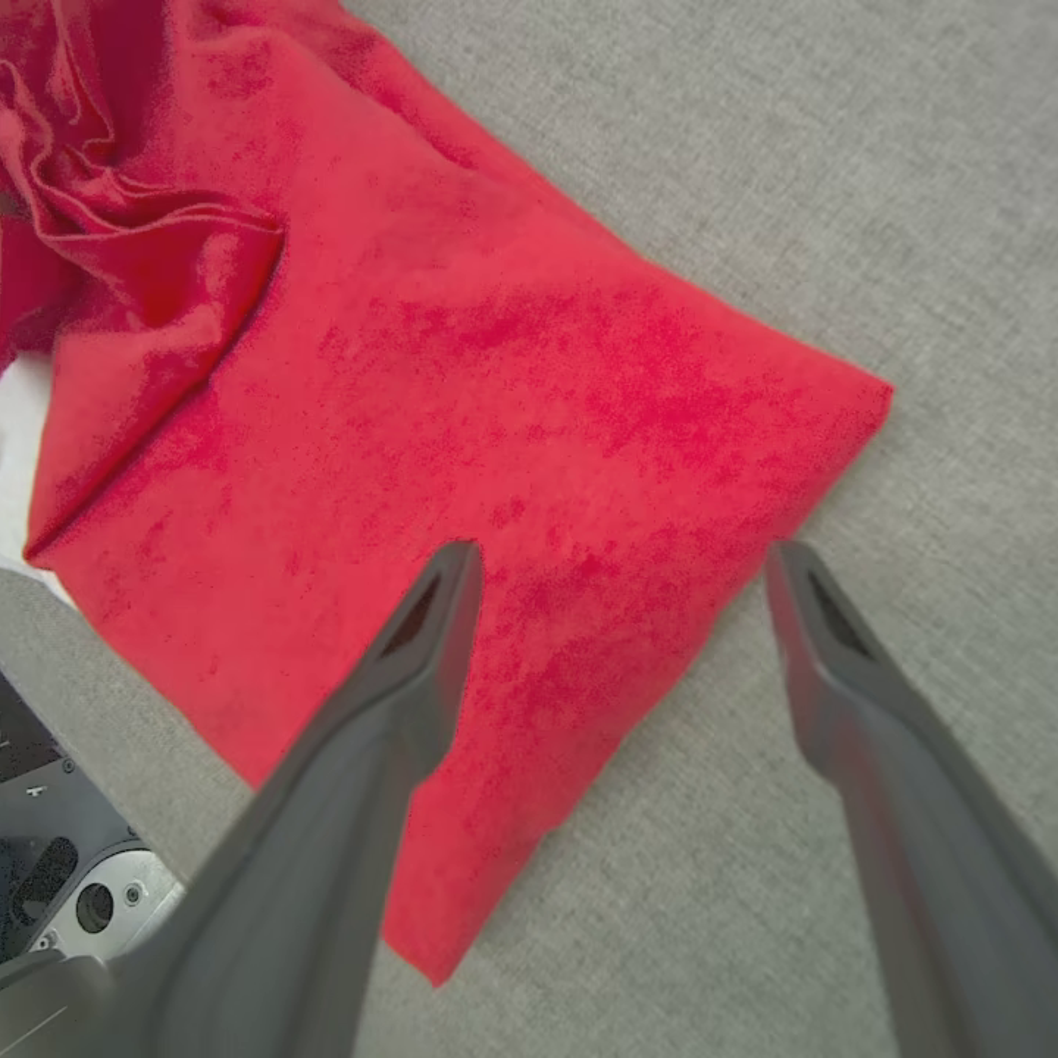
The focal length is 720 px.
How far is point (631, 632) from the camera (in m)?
0.154
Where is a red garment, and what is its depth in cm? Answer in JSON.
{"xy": [444, 397], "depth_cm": 16.0}
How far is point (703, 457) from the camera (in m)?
0.151
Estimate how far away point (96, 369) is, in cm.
16.3
